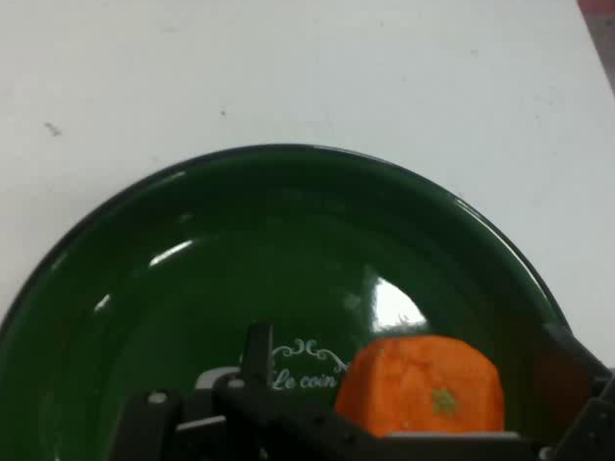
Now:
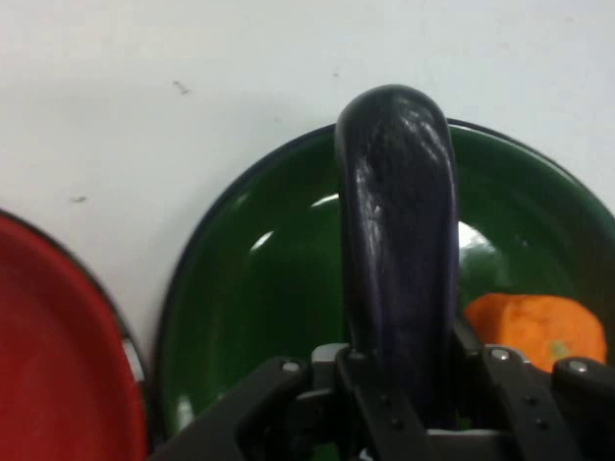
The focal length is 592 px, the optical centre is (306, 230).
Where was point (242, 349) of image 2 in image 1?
[86, 414]
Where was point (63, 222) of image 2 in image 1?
out of view
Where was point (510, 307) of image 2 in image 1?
[385, 349]
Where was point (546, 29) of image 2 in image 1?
[450, 66]
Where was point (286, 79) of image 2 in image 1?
[170, 118]
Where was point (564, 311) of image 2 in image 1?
[449, 353]
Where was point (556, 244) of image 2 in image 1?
[459, 284]
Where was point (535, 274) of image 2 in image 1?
[438, 320]
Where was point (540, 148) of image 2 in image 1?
[444, 184]
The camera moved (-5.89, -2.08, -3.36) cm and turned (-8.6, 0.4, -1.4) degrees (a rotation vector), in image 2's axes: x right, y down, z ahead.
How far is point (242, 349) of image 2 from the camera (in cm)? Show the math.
Same point in image 1: (86, 414)
Lens distortion: small
Corrected for the turn = (86, 414) rotated by (8.6, -0.4, 1.4) degrees = (85, 315)
Shift in x = 85 - 242 = -157 px
Pixels from centre = 85 - 306 = -221 px
Depth = (focal length * move right - pixels from centre * move ahead) / shift = (592 * (-5.89) - (-221) * (-3.36)) / (-157) = (-3486.88 - 742.56) / (-157) = -4229.44 / (-157) = 26.9 cm
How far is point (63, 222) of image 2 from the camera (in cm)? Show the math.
Same point in image 1: out of view, so can't triangulate
Depth by eye: about 29.6 cm
